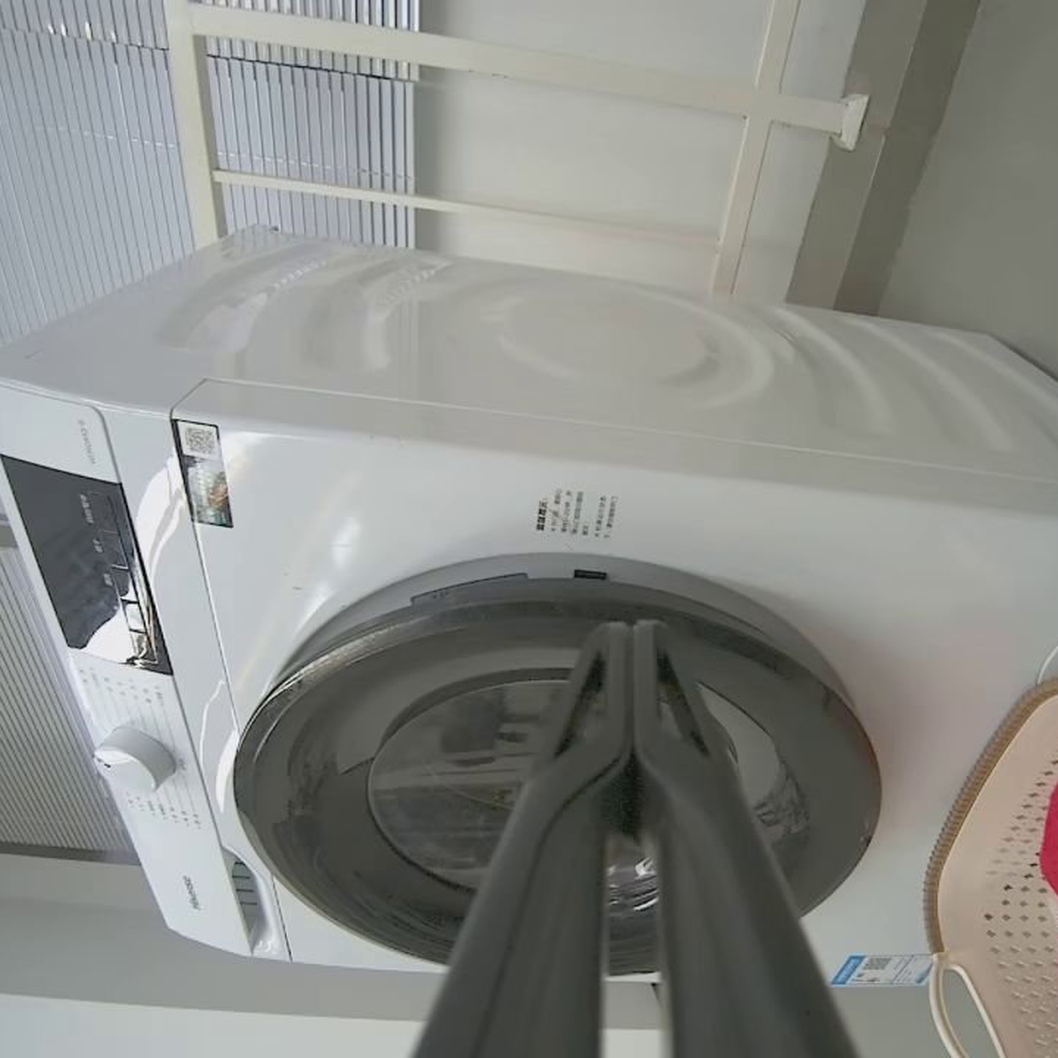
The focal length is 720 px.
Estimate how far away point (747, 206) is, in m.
1.205
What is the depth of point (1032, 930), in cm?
59.6
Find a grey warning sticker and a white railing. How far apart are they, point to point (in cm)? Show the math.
Grey warning sticker: at (202, 450), depth ≈ 41.2 cm
White railing: at (757, 100), depth ≈ 112.8 cm
Difference across the image ≈ 84.4 cm
Depth difference = 112.8 − 41.2 = 71.6 cm
Total distance = √(difference across the image² + depth difference²) = √(84.4² + 71.6²) = 110.7 cm
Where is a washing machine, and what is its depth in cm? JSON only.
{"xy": [371, 465], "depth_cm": 42.1}
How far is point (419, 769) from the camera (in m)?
0.589
